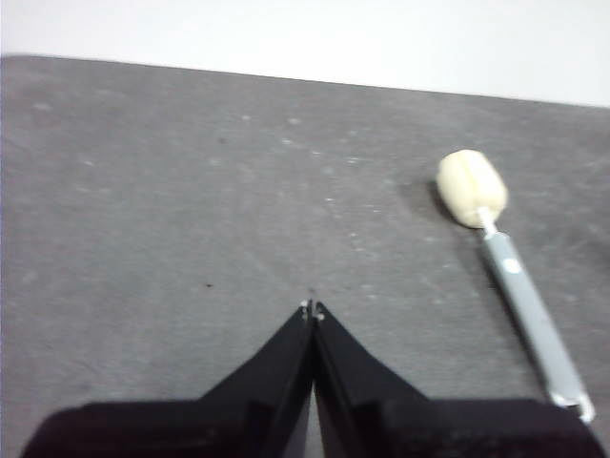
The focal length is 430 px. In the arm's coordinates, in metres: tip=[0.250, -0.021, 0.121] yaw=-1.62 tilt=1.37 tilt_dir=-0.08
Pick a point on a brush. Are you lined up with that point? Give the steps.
Brush: at (515, 286)
Where the gripper would land if it went straight down: below the picture
Gap right in the picture ≈ 0.166 m
Gap up in the picture ≈ 0.153 m
Picture right, in the arm's axes = (cos(yaw), sin(yaw)) = (cos(-1.62), sin(-1.62)) = (-0.049, -0.999)
Picture up, in the arm's axes = (-sin(yaw), cos(yaw)) = (0.999, -0.049)
Move = gap right × picture right + gap up × picture up = 0.166 × (-0.049, -0.999) + 0.153 × (0.999, -0.049) = (0.145, -0.173) m
New position = tip + move = (0.250, -0.021) + (0.145, -0.173) = (0.395, -0.194) m
Length of the move = √(0.145² + (-0.173)²) = 0.226 m
Lined up (within 0.02 m)? 0.226 ≥ 0.02, so no
